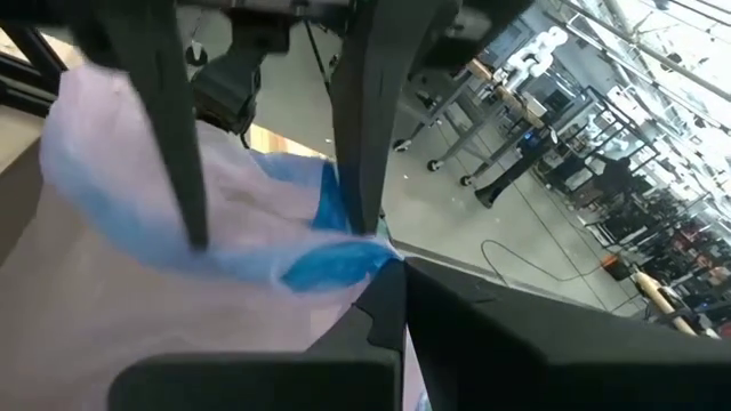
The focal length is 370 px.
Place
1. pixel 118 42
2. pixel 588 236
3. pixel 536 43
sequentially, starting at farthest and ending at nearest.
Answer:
pixel 588 236 → pixel 536 43 → pixel 118 42

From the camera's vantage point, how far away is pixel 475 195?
4.061m

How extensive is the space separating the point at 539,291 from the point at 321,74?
9.408 ft

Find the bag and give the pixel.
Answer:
[136,228]

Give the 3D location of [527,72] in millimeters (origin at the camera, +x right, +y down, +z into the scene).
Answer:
(1376, -1163, 3157)

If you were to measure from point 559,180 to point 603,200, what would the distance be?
60.8 centimetres

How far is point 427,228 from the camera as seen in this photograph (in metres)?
2.840

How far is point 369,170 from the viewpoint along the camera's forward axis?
0.373ft

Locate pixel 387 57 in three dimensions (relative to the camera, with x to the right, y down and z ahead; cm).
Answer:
(0.7, -4.7, 11.5)

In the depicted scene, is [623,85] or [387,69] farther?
[623,85]

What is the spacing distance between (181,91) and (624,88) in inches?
222.18

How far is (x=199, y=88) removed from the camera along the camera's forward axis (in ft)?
1.532

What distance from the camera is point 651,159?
4.534m

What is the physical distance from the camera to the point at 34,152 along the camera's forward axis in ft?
1.372

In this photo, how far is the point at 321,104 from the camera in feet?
10.177

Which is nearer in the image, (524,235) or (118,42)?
(118,42)

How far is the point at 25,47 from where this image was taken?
403 mm

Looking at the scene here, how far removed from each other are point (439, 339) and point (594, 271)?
17.737ft
